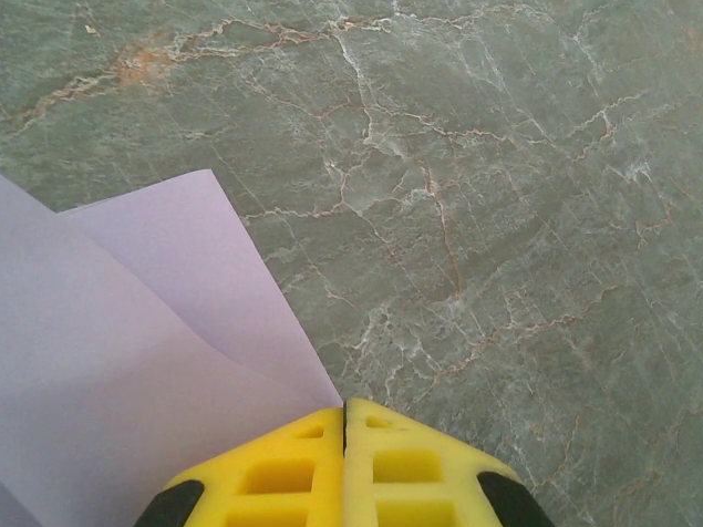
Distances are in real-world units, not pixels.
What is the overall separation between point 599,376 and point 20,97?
0.176 meters

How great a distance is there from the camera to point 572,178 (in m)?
0.175

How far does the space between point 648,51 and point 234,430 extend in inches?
12.02

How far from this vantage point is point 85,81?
0.097 m

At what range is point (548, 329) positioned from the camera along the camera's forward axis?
0.459 feet

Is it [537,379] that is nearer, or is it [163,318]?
[163,318]

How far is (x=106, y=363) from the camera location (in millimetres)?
80

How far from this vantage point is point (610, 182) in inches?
7.40

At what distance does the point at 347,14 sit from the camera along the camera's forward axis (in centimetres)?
14.4

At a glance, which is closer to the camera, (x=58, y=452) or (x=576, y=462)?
(x=58, y=452)

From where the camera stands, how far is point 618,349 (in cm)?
15.3

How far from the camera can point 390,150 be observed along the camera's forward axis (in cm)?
13.3

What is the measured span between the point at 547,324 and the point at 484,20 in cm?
13.0

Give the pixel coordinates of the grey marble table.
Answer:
[496,218]

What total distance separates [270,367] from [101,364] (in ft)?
0.107

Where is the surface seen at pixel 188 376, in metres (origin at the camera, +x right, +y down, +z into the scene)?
(-0.032, 0.023, 0.086)

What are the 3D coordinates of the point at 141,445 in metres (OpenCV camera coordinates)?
(-0.039, 0.033, 0.079)

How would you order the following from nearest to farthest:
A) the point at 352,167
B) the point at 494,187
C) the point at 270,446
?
1. the point at 270,446
2. the point at 352,167
3. the point at 494,187
